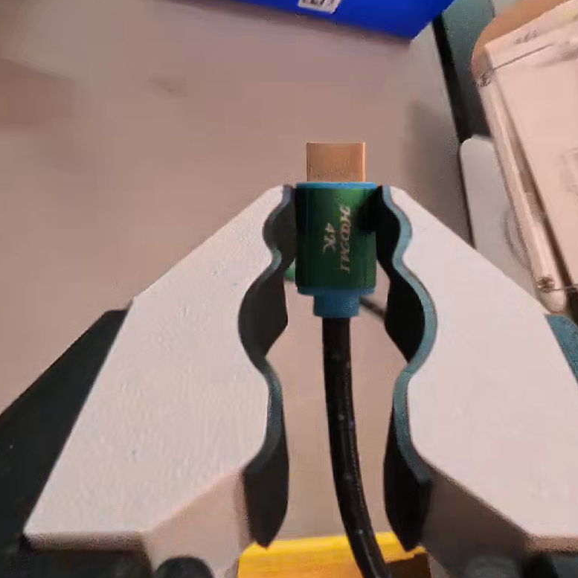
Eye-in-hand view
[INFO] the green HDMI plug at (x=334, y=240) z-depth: 13.8 centimetres
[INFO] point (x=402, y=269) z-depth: 10.3 centimetres
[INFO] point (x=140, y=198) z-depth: 44.3 centimetres
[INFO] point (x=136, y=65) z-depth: 48.7 centimetres
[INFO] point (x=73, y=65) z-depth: 46.3 centimetres
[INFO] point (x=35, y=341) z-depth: 37.9 centimetres
